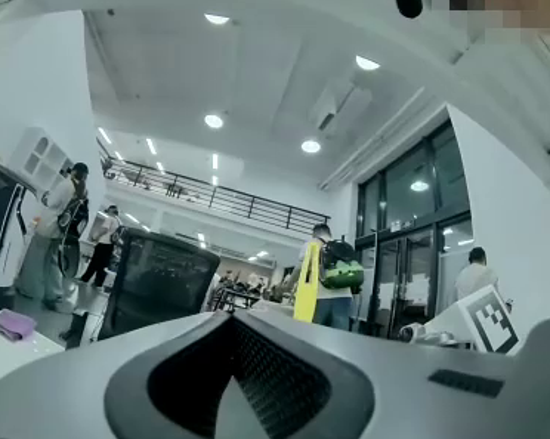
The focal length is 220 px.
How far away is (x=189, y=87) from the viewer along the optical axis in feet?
15.496

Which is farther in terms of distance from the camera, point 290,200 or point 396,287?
point 290,200

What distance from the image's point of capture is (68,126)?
225.0 cm

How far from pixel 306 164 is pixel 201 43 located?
4558mm

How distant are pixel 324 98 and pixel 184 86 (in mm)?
3420

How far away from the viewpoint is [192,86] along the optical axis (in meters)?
4.704

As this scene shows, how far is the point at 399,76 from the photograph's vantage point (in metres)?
3.801

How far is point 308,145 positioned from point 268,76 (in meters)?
2.162

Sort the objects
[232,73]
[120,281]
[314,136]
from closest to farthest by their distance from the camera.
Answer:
1. [120,281]
2. [232,73]
3. [314,136]

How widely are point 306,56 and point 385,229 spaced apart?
3990 millimetres

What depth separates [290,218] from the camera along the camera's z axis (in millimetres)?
6711

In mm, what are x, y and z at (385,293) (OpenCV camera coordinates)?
(2286, 1506, 4444)

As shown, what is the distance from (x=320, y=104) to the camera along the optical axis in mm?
4759

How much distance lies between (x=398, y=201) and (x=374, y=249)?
1.178 meters

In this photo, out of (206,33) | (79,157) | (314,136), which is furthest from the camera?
(314,136)

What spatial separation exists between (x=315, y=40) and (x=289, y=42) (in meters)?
0.509

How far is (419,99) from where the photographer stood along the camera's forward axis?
3.634 meters

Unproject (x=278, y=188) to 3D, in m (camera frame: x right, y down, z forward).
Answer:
(0.130, -0.963, 6.929)

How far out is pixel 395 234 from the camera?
463.3cm

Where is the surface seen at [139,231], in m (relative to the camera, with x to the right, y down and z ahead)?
(-0.622, 0.063, 0.905)

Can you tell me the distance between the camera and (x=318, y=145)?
234.08 inches

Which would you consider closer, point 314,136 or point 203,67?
point 203,67

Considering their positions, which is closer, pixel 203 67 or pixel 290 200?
pixel 203 67
